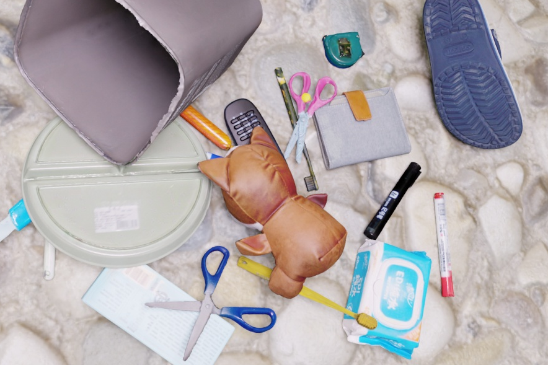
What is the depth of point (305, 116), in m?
0.781
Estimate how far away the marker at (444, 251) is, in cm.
80.2
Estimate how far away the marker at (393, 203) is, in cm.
80.3
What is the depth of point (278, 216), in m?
0.646
